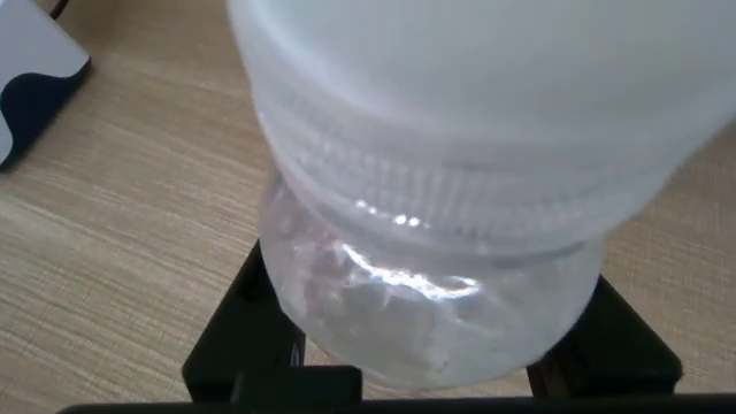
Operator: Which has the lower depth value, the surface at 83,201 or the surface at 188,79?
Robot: surface at 83,201
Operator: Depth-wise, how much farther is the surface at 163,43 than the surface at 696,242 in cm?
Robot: 9.0
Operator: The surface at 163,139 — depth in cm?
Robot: 29.1
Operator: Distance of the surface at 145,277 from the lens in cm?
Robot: 23.8
